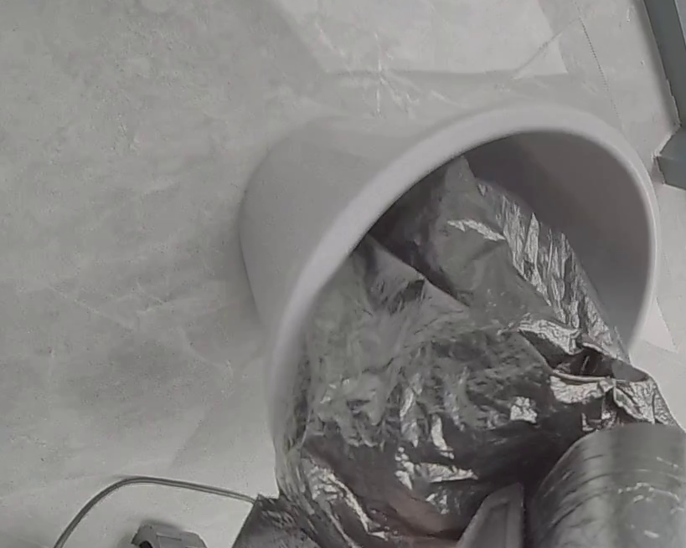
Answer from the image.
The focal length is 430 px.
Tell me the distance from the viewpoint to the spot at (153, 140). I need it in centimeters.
I'd estimate 32.2 centimeters.
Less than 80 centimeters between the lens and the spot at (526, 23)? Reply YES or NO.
YES
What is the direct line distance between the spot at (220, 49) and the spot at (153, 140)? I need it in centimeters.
Best guess: 8.0 centimeters.
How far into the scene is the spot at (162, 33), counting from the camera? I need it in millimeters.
Estimated at 294 millimeters.
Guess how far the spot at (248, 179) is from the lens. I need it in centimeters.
The depth is 35.6 centimeters.
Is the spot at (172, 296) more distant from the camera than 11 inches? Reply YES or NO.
YES
